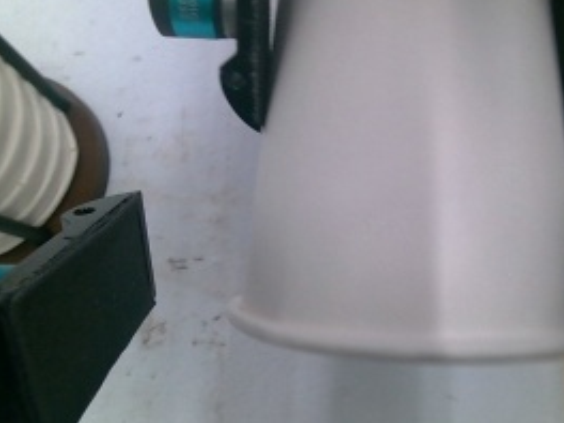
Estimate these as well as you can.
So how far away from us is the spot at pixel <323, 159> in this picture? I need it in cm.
8.6
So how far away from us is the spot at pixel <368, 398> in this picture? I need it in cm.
18.9
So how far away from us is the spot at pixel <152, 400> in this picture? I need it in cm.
20.3
